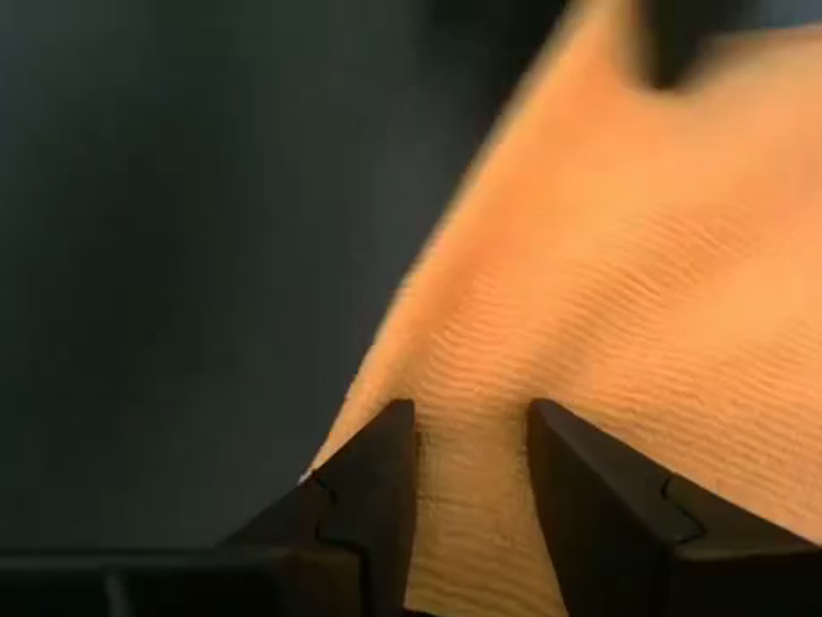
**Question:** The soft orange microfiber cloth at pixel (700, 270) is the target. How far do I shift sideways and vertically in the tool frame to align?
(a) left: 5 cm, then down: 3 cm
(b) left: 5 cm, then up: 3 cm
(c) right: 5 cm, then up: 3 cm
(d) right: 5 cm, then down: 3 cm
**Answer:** c

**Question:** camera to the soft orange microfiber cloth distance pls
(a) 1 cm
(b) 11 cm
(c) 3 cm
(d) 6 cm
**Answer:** b

